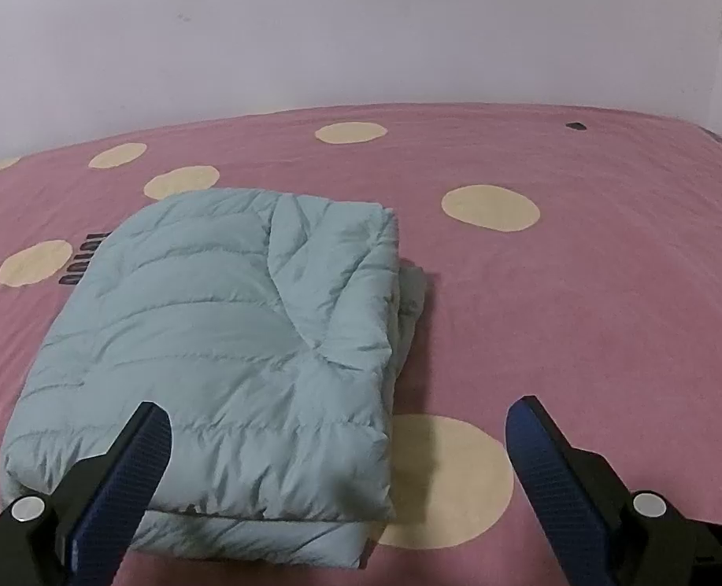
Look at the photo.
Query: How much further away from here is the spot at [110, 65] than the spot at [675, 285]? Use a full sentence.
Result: The spot at [110, 65] sits deeper in the scene than the spot at [675, 285], by 45.4 centimetres.
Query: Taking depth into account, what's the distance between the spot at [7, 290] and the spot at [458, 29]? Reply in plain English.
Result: Straight-line distance, the spot at [7, 290] to the spot at [458, 29]: 89.2 centimetres.
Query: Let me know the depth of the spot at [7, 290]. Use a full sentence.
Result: From the lens, the spot at [7, 290] is about 43.1 centimetres away.
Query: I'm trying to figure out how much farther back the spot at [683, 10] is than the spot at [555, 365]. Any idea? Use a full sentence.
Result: Depth-wise, the spot at [683, 10] exceeds the spot at [555, 365] by 44.7 centimetres.
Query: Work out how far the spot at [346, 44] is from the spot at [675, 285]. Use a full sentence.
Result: From the spot at [346, 44] to the spot at [675, 285] it is 74.7 centimetres.
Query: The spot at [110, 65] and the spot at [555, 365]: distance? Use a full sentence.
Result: A string stretched from the spot at [110, 65] to the spot at [555, 365] would measure 100.8 centimetres.
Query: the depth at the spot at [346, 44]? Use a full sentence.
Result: The spot at [346, 44] sits 85.9 centimetres from the camera.
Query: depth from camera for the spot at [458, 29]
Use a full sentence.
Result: The camera is separated from the spot at [458, 29] by 84.5 centimetres.
